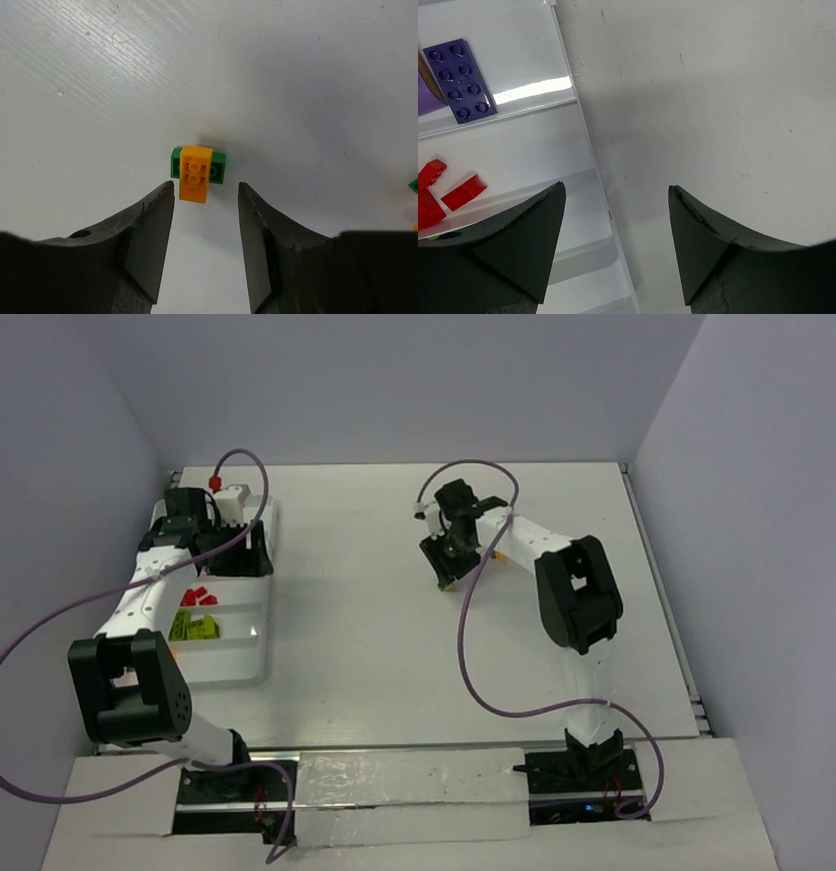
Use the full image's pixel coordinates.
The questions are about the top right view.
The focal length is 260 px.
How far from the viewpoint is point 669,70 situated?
0.843 feet

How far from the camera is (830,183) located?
0.33 meters

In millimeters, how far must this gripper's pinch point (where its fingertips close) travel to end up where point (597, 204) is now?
125

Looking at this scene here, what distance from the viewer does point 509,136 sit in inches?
9.32

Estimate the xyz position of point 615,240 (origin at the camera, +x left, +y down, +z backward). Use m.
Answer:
(0.012, 0.089, -0.279)

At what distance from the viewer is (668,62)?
10.05 inches

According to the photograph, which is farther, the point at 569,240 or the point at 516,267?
the point at 569,240

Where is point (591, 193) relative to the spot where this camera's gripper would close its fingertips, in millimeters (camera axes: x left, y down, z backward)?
(31, 18, -114)

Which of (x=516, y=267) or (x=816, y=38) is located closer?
(x=516, y=267)

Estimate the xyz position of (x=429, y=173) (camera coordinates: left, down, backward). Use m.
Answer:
(0.170, 0.013, -0.219)

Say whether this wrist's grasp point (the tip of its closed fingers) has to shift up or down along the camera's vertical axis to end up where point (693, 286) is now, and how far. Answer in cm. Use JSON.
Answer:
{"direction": "down", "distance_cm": 3.1}

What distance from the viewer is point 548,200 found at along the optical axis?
119 mm

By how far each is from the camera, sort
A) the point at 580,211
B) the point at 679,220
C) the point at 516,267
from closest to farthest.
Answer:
1. the point at 516,267
2. the point at 679,220
3. the point at 580,211

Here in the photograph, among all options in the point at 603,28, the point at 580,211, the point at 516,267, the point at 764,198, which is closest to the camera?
the point at 516,267

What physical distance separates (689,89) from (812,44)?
6.02 inches

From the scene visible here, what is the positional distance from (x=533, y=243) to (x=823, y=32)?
0.36 m

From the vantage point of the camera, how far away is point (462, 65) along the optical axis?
8.27 inches

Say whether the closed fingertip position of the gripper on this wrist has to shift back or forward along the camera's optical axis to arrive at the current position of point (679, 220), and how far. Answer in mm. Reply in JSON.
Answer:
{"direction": "back", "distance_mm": 25}

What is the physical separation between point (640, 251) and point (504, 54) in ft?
0.80

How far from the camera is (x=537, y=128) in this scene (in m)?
0.24

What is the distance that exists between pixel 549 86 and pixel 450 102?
83 mm

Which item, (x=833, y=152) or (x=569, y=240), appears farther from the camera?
(x=833, y=152)

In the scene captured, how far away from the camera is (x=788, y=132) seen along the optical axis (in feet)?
0.99

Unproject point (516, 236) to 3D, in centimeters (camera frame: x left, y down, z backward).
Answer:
(3.7, 2.6, -8.6)

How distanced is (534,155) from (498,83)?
7.1cm

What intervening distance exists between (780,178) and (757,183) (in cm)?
3.2

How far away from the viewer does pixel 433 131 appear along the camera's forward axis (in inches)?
8.76
